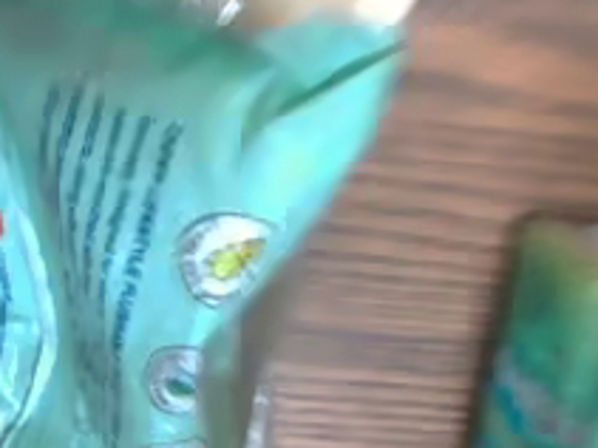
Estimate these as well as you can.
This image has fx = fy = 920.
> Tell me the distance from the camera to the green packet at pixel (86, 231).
11.4 centimetres
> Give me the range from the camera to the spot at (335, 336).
21.3 centimetres
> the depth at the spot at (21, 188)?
11.9 centimetres
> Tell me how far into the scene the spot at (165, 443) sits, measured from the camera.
13.1 centimetres
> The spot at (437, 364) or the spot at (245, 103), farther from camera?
the spot at (437, 364)
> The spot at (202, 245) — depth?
11.0 centimetres
